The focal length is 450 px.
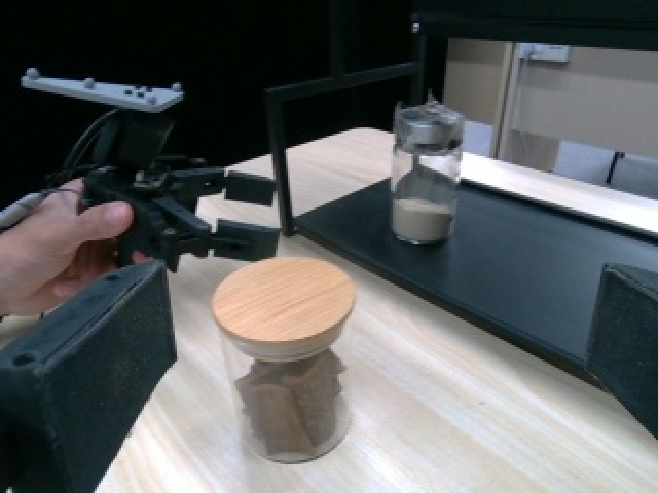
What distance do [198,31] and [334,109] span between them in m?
0.49

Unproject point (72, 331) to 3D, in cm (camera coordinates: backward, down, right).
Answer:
(-6.5, 1.2, -3.7)

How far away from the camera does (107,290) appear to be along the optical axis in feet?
0.26

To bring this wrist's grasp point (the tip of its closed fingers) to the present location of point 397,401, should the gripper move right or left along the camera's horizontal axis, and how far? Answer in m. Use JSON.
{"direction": "right", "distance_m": 0.030}

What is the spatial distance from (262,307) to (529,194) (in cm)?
41.1

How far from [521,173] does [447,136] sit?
0.873ft

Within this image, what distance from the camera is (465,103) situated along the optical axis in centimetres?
183.0

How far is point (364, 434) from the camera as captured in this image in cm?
24.5

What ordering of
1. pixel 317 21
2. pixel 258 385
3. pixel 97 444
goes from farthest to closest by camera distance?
pixel 317 21 → pixel 258 385 → pixel 97 444

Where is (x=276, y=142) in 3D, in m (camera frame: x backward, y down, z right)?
(-0.392, -0.091, -0.046)

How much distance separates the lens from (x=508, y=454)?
230 millimetres

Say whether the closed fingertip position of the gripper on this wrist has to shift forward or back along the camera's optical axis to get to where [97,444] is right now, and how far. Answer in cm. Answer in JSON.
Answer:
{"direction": "back", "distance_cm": 4.4}

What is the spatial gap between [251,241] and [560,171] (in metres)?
2.30

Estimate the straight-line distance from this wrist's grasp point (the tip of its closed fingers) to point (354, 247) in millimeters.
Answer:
287

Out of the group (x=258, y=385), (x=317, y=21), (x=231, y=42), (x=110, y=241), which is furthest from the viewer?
(x=317, y=21)

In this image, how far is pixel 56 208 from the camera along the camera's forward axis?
0.947 feet

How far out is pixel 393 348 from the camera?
11.87 inches

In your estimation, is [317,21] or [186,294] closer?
[186,294]

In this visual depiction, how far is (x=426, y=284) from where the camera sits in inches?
13.73

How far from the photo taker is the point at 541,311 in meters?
0.31

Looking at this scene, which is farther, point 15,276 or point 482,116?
point 482,116

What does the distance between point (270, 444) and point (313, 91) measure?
0.30 metres

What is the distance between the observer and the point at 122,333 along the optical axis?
74 mm

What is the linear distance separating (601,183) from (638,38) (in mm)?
2038

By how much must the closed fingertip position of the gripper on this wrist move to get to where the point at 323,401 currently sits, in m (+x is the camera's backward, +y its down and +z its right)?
(-0.104, 0.067, -0.013)

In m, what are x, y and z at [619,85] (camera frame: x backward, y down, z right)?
(-1.452, -0.534, 0.963)

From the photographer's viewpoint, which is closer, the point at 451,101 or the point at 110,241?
the point at 110,241
